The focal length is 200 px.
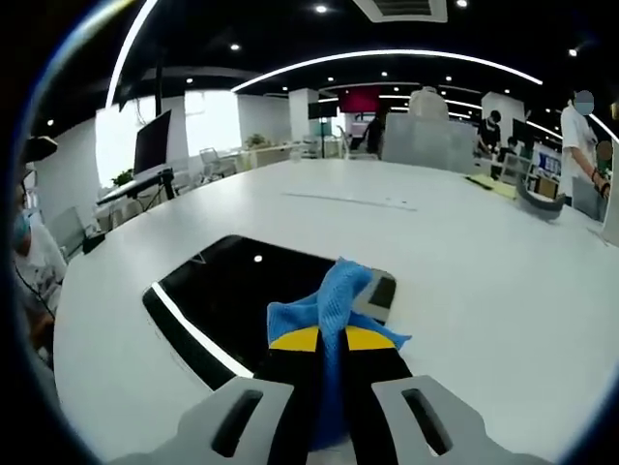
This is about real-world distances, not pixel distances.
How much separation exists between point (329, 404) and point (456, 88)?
6.452 meters

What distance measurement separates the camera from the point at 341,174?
0.624m

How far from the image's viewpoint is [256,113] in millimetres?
5101

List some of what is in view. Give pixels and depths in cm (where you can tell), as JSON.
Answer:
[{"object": "dark rectangular mirror", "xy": [233, 300]}, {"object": "seated person", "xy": [29, 262]}, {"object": "blue cleaning cloth", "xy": [329, 295], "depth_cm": 11.8}]

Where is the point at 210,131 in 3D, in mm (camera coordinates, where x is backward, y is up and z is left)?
(-4091, 2701, 2836)

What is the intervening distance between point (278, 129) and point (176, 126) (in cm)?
338.9

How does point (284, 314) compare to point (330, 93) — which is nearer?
point (284, 314)

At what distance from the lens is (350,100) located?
239.4 centimetres

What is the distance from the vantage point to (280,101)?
5.690 metres

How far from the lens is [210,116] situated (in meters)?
3.945

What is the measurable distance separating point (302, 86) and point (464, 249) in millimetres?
6750

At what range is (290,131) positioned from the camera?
6348 millimetres

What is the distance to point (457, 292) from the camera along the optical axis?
154 millimetres

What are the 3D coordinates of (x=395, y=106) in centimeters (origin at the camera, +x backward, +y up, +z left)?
(-568.9, 456.9, -252.0)

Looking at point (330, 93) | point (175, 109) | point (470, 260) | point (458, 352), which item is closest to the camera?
point (458, 352)

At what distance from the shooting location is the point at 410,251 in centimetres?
22.1

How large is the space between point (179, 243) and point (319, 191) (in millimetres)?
312

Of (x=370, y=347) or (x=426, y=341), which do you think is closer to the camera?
(x=370, y=347)
